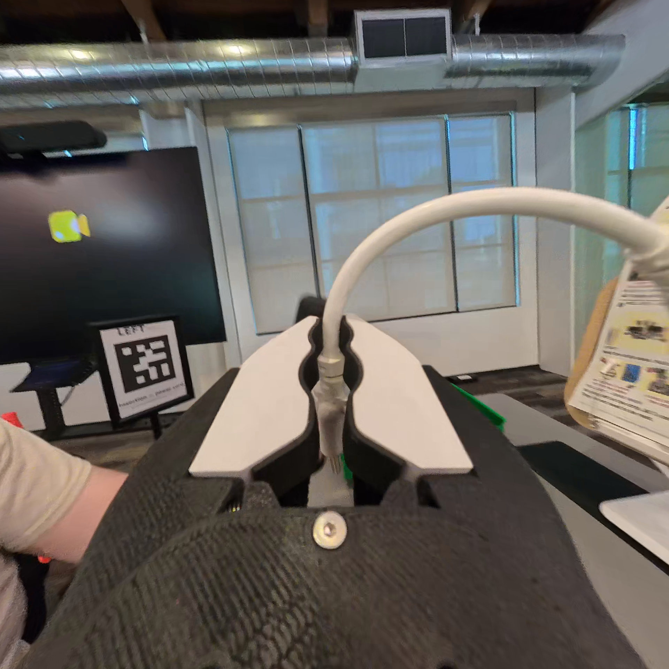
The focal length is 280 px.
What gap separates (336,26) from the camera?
2.371m

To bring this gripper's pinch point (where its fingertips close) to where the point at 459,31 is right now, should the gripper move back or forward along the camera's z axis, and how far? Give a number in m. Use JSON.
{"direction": "forward", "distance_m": 2.203}

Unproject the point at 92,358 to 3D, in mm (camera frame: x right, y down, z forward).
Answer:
(-1265, 123, 1465)

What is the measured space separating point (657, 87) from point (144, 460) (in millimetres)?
5222

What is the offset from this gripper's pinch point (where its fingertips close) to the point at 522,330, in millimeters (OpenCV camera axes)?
(2156, -44, 3067)

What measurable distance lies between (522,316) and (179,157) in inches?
137.09

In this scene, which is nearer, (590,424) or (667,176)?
(590,424)

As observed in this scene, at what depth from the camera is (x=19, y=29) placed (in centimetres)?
218.7

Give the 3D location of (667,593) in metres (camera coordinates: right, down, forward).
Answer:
(0.352, 0.274, 0.297)

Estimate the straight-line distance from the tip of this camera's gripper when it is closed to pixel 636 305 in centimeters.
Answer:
46.9

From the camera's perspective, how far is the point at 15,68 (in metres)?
1.880

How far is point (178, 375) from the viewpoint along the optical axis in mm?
959

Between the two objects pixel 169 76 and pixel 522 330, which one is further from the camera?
pixel 522 330

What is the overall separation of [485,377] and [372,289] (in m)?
1.607

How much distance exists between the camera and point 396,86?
2245 mm

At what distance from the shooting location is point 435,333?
314.4cm

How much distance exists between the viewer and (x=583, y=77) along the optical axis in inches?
92.96

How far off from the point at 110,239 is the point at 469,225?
3216 mm

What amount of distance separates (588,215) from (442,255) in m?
3.362

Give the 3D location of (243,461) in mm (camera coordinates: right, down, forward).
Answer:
(-21, 30, 66)

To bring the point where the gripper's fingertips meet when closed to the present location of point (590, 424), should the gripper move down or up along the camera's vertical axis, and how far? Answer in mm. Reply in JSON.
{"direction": "down", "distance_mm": 134}

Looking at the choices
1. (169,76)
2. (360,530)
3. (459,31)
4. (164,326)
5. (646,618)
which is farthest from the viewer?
(459,31)

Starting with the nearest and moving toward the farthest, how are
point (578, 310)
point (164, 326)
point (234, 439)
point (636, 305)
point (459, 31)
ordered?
point (234, 439), point (636, 305), point (164, 326), point (459, 31), point (578, 310)

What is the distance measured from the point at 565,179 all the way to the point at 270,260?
3.010m

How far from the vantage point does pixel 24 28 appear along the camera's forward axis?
219.0cm

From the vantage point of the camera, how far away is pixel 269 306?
3.050 m

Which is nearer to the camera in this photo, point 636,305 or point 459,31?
point 636,305
